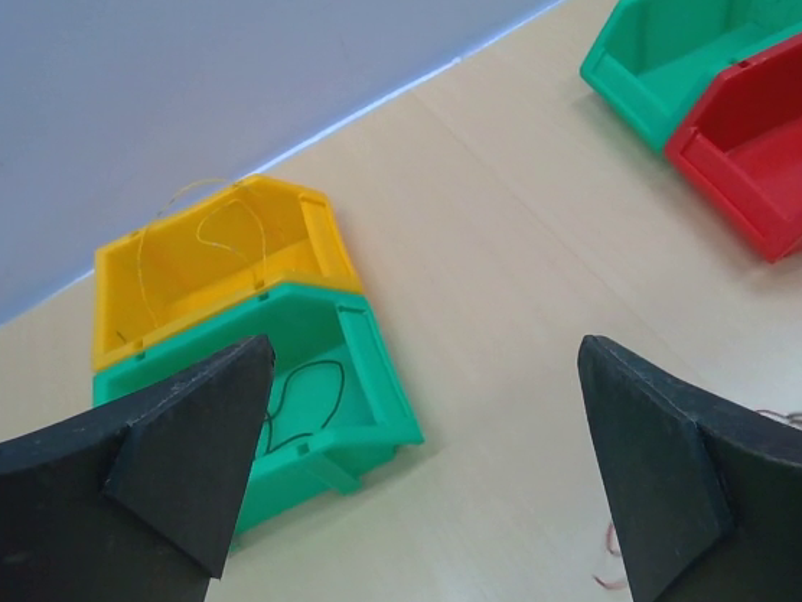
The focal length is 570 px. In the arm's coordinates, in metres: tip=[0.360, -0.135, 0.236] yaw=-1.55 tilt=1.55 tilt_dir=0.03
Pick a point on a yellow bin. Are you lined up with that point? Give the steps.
Yellow bin: at (264, 233)
Going straight down, the gripper lands at: (532, 543)
Gap right in the picture ≈ -0.195 m
Gap up in the picture ≈ 0.245 m
Picture right, in the arm's axes = (cos(yaw), sin(yaw)) = (cos(-1.55), sin(-1.55)) = (0.021, -1.000)
Picture up, in the arm's axes = (-sin(yaw), cos(yaw)) = (1.000, 0.021)
Move = gap right · picture right + gap up · picture up = -0.195 · (0.021, -1.000) + 0.245 · (1.000, 0.021) = (0.241, 0.200) m
Goal = tip + move = (0.360, -0.135) + (0.241, 0.200) = (0.601, 0.065) m
Length of the move = √(0.241² + 0.200²) = 0.313 m
Lined up (within 0.02 m)? 0.313 ≥ 0.02, so no
